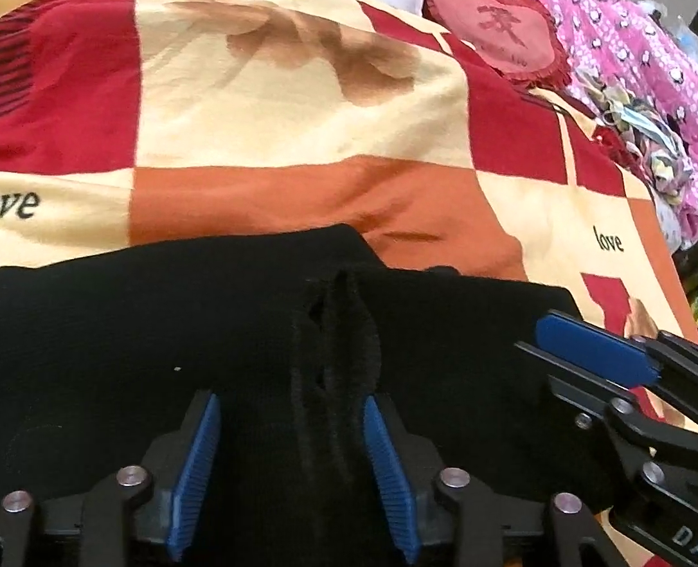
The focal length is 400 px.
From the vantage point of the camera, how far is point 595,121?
668 millimetres

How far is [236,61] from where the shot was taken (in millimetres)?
223

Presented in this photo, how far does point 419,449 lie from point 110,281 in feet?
0.382

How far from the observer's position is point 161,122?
0.671ft

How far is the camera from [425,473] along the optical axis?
8.0 cm

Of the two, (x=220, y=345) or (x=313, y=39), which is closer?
(x=220, y=345)

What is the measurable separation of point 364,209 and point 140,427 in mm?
161

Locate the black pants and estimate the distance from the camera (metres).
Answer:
[51,376], 0.100 metres

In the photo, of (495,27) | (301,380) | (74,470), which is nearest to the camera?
(74,470)

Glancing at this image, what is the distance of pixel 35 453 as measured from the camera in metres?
0.087

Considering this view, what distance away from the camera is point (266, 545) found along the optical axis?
95mm

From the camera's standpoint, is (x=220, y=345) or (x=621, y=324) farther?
(x=621, y=324)

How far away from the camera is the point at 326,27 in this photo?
239 millimetres

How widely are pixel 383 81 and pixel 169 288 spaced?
219mm

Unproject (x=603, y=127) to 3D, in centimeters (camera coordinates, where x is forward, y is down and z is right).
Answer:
(62.8, -31.3, 52.0)

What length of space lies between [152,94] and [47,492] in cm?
22.5

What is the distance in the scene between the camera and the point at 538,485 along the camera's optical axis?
133 millimetres

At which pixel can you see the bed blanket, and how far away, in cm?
[268,101], 23.3 cm

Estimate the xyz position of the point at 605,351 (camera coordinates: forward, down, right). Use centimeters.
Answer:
(13.5, 2.5, 10.6)
